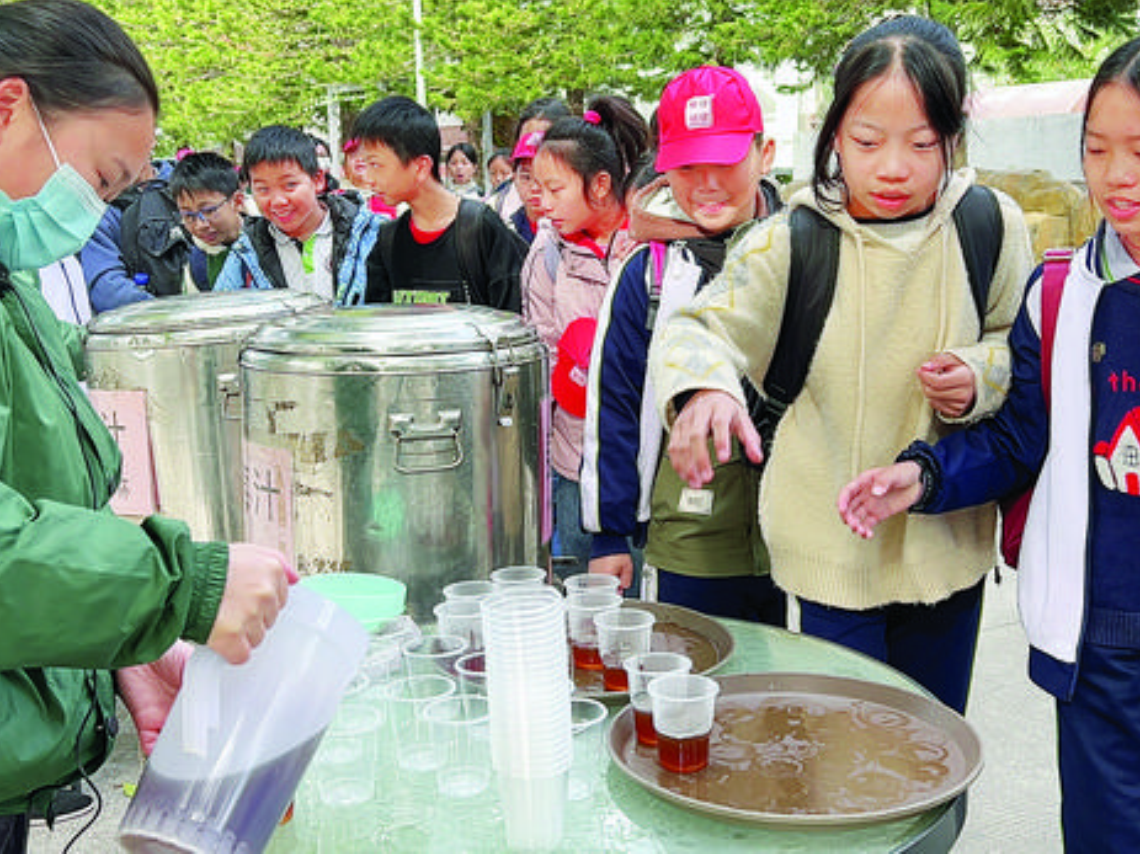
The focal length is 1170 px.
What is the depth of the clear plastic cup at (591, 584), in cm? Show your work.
Opposite edges: (562, 586), (618, 581)
True size ≈ 9.6 cm
Size in pixels = √((618 - 562)² + (586 - 581)²) = 56 px
Distance from the camera = focal length × true size / size in pixels = 1170 × 9.6 / 56 = 200.6 cm
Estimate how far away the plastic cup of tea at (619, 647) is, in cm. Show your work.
Opposite edges: (624, 607), (624, 692)
True size ≈ 13.9 cm
Size in pixels = 692 - 607 = 85 px
Distance from the camera = focal length × true size / size in pixels = 1170 × 13.9 / 85 = 191.3 cm
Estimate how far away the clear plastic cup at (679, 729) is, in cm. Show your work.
Opposite edges: (683, 673), (683, 775)
True size ≈ 14.0 cm
Size in pixels = 775 - 673 = 102 px
Distance from the camera = focal length × true size / size in pixels = 1170 × 14.0 / 102 = 160.6 cm
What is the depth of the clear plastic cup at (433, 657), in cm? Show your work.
Opposite edges: (403, 649), (471, 650)
True size ≈ 10.5 cm
Size in pixels = √((471 - 403)² + (650 - 649)²) = 68 px
Distance from the camera = focal length × true size / size in pixels = 1170 × 10.5 / 68 = 180.7 cm
